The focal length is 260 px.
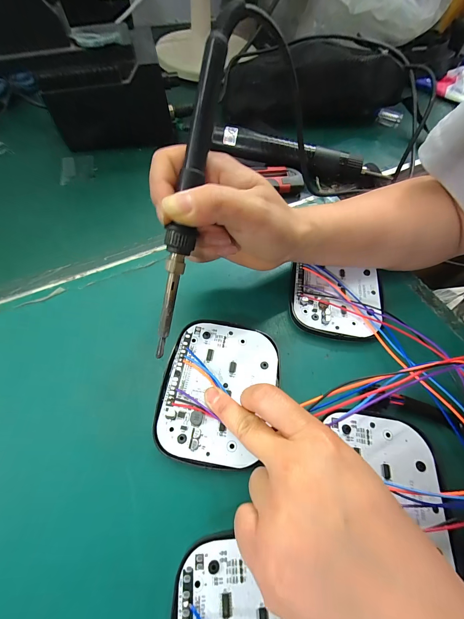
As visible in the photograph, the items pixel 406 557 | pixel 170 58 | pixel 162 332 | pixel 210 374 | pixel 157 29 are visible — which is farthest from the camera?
pixel 157 29

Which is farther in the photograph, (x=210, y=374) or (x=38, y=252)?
(x=38, y=252)

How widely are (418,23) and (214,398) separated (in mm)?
658

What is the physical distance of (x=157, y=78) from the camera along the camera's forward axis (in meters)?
0.315

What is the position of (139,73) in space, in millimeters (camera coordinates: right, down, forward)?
(-106, -270, 302)

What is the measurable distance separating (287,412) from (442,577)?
91mm

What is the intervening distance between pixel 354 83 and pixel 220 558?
56.1cm

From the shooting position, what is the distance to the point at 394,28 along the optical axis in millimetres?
425

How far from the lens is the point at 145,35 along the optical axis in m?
0.323

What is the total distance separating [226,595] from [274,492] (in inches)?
3.25

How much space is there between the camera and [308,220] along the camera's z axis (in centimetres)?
20.3

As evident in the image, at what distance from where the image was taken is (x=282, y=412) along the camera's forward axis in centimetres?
15.2

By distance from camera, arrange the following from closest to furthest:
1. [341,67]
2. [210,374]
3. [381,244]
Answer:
[210,374] < [381,244] < [341,67]

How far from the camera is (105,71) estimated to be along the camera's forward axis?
0.298 metres

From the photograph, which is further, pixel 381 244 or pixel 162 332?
pixel 381 244

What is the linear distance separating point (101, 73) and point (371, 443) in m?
0.455

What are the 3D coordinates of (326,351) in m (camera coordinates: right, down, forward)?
(0.084, 0.037, 0.234)

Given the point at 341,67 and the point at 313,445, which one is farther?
the point at 341,67

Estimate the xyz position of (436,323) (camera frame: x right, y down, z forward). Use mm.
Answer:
(200, 14, 257)

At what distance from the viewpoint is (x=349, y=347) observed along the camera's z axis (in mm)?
238

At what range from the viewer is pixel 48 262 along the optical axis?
465 millimetres

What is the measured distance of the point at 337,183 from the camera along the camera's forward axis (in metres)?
0.348

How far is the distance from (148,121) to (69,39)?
10.1cm
